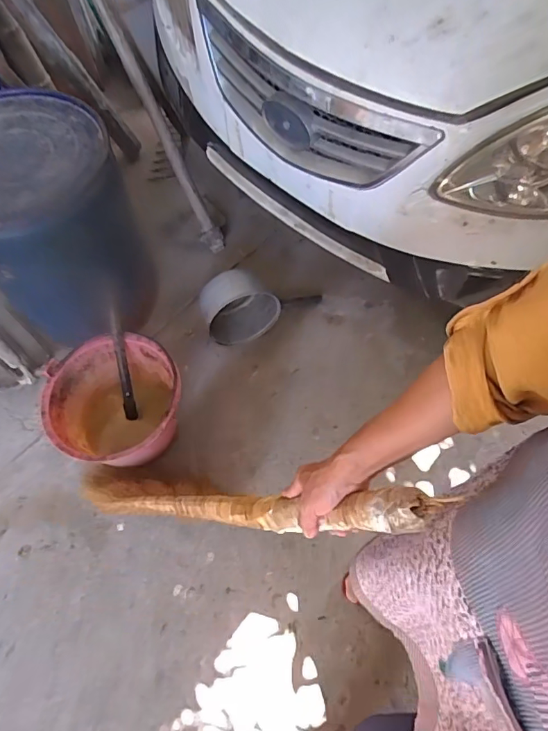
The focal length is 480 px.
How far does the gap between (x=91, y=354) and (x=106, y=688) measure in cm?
70.3

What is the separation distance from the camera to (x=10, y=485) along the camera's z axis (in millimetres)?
1147

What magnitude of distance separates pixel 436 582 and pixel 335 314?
101.2 cm

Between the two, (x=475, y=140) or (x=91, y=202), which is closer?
(x=475, y=140)

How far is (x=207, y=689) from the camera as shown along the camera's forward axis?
3.181 feet

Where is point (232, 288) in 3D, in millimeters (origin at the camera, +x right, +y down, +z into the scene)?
(-101, -188, 1164)

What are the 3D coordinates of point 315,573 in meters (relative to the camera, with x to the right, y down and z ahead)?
(0.093, 0.462, 1.056)

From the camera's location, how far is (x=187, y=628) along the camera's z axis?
101.4 centimetres

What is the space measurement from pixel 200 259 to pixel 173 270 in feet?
0.503

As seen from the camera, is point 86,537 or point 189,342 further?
point 189,342

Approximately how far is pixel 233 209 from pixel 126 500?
930 mm

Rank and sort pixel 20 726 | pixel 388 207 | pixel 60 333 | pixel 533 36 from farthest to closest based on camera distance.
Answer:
pixel 60 333, pixel 20 726, pixel 388 207, pixel 533 36

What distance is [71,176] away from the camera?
933 millimetres

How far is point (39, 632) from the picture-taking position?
1007 millimetres

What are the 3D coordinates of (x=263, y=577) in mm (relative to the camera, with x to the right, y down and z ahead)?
(-24, 471, 1057)

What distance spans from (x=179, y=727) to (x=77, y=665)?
0.244 metres

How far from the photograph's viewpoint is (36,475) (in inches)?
45.62

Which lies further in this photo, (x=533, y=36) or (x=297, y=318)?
(x=297, y=318)

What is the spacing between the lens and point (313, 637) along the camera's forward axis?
1012mm

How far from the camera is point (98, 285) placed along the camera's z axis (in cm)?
110.7

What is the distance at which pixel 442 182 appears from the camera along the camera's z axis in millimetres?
785

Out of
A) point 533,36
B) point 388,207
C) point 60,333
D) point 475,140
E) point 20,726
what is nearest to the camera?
point 533,36

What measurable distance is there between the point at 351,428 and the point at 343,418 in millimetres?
33
